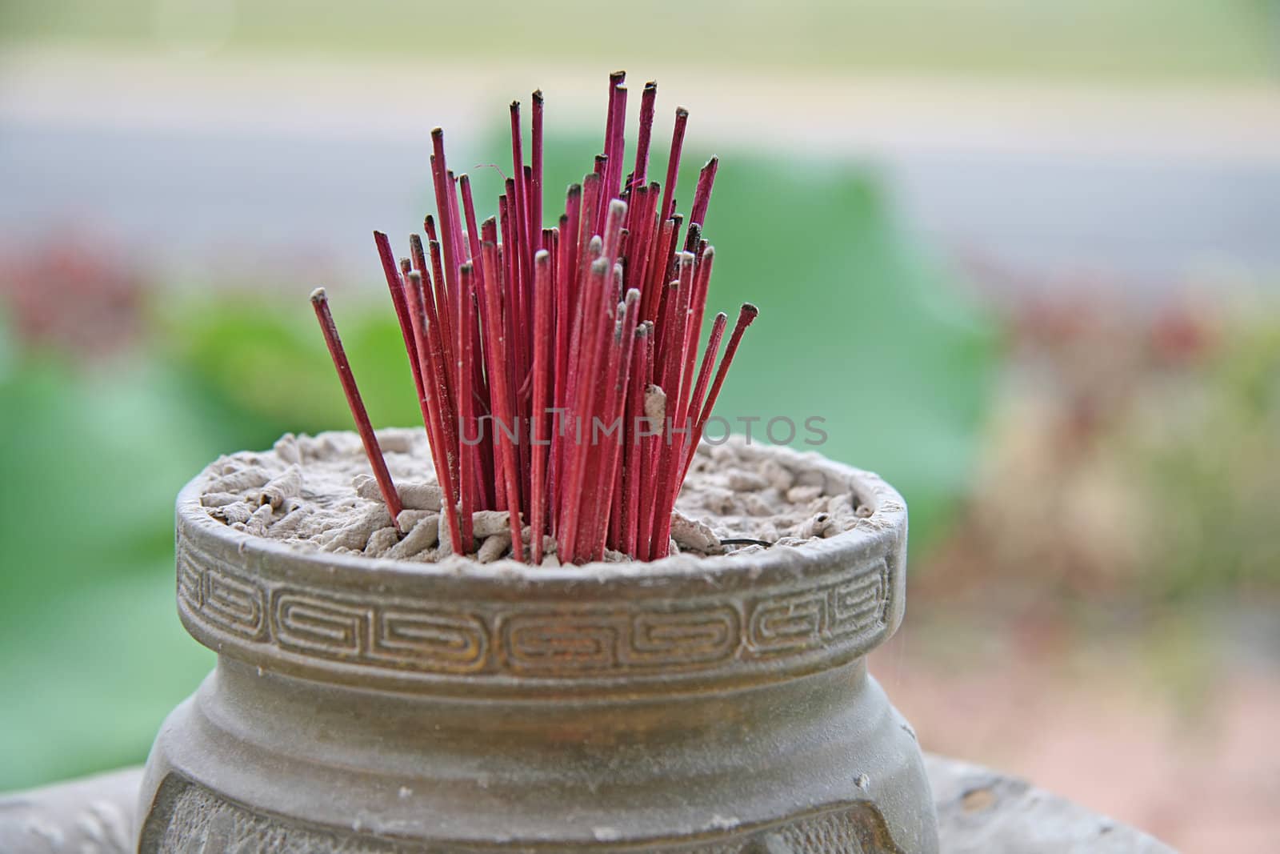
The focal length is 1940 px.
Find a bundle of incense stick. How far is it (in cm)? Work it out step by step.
Pixel: (558, 345)
Edge pixels: (539, 559), (612, 76)
Size in the image = √((612 − 539)² + (559 − 76)²) = 488 px
Real size ≈ 12.5 cm
Distance from the camera = focal length × real size / size in the image = 1940 × 12.5 / 488 = 49.7 cm
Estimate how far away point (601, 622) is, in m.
0.450
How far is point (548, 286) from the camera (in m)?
0.481
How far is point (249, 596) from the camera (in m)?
0.475
